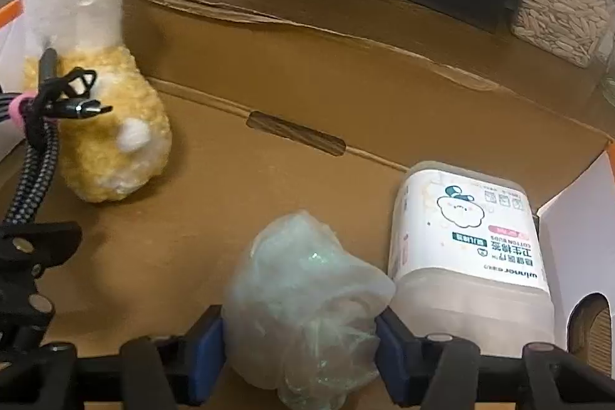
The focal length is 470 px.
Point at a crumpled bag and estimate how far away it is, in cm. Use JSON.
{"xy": [305, 311], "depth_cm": 12.2}
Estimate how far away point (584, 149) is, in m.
0.20
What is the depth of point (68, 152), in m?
0.18
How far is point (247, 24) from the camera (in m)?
0.23
